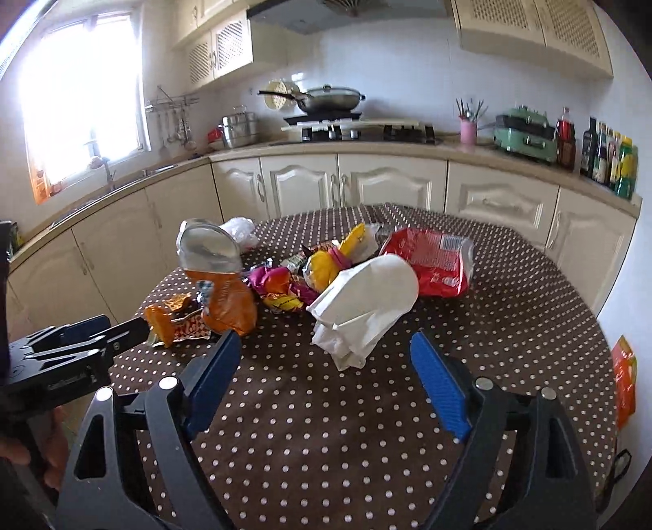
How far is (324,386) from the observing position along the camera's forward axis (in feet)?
0.538

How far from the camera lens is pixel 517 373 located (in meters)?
0.140

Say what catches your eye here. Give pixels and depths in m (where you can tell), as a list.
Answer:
- red packet (432, 261): 0.235 m
- white paper (366, 301): 0.180 m
- orange bag (623, 378)

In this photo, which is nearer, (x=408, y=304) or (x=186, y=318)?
(x=408, y=304)

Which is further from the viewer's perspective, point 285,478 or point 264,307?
point 264,307

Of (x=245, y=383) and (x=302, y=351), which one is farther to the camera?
(x=302, y=351)

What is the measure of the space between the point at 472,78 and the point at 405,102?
1.316 ft

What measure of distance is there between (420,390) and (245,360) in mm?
137

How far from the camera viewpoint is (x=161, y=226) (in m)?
1.075

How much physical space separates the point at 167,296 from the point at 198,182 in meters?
1.182

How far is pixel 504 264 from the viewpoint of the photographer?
0.264 m

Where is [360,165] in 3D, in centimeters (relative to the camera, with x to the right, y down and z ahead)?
(12.5, -36.5, 85.3)

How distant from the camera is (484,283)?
0.238 metres

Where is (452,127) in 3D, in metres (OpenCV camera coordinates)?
(0.645, -0.701, 1.016)

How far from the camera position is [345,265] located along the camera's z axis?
0.787ft

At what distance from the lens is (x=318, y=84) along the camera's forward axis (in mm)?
1244

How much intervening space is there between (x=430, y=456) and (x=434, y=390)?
71mm

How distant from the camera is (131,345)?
0.431 ft
